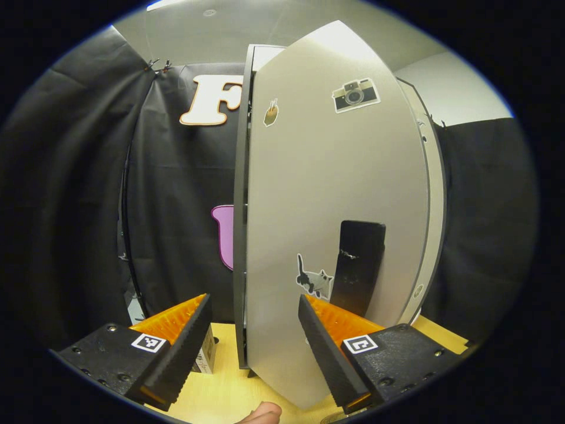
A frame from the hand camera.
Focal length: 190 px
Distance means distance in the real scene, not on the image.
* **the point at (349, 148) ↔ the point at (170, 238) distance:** 652 mm
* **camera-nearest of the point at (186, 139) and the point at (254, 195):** the point at (254, 195)
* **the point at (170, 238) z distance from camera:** 583 mm
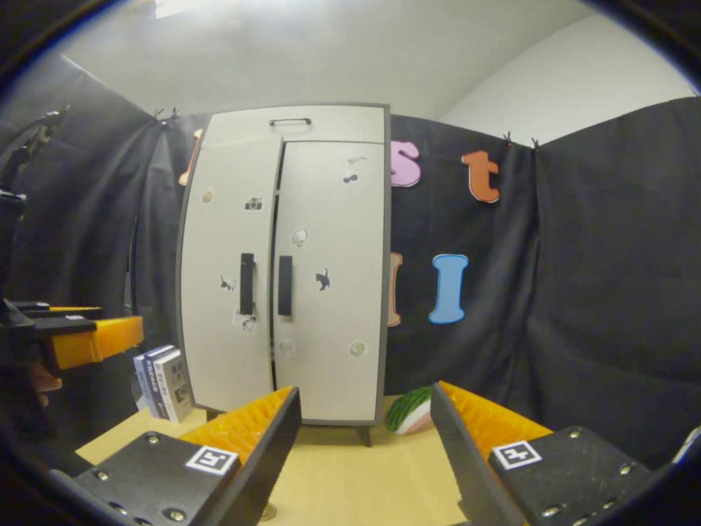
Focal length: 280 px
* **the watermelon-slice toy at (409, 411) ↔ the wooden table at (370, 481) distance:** 295 mm
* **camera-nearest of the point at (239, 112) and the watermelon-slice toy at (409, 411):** the point at (239, 112)
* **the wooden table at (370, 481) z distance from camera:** 492 mm
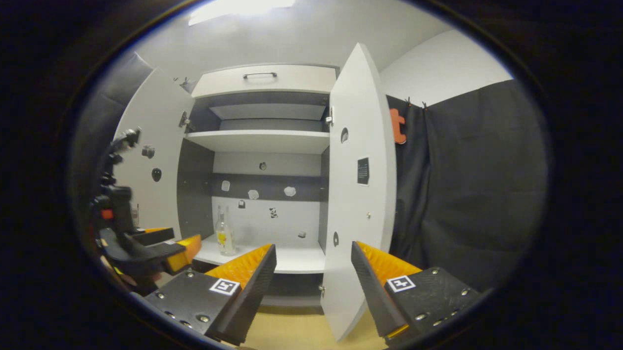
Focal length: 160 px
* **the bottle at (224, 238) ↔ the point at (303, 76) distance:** 647 mm
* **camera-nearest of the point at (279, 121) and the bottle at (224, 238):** the bottle at (224, 238)
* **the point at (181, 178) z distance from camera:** 381 mm
